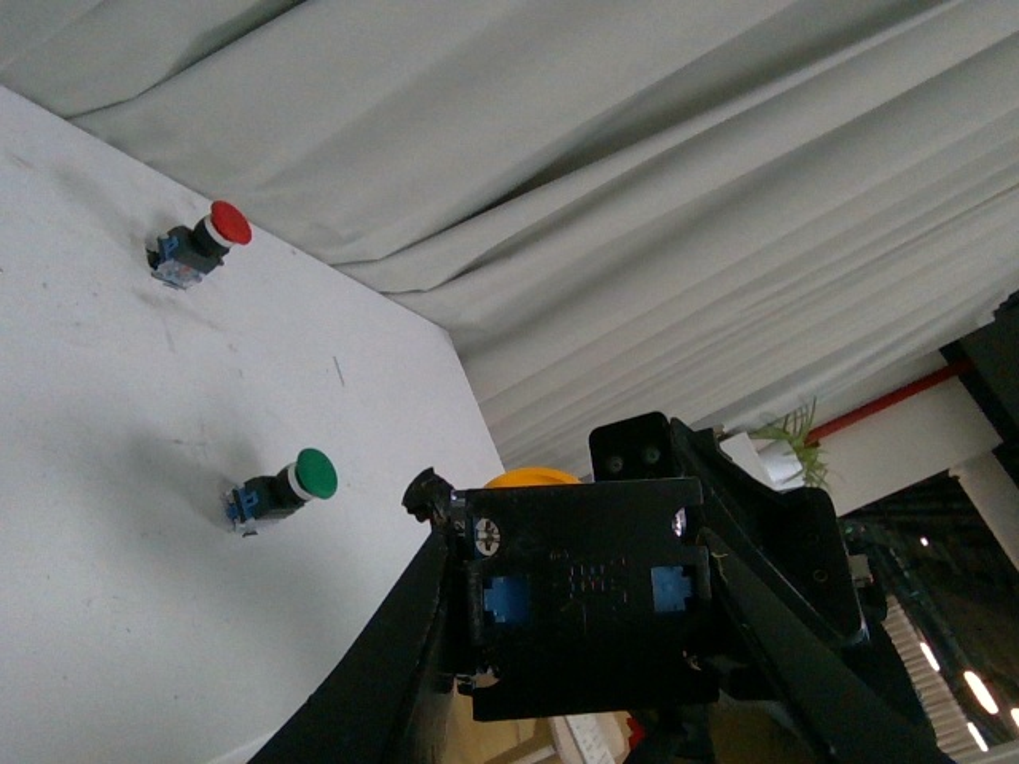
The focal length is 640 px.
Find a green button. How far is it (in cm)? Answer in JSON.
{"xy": [316, 473], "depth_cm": 44.3}
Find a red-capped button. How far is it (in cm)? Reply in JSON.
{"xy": [231, 223], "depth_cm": 48.7}
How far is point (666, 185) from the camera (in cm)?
78.0
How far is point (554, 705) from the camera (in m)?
0.083
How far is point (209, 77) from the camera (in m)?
0.468
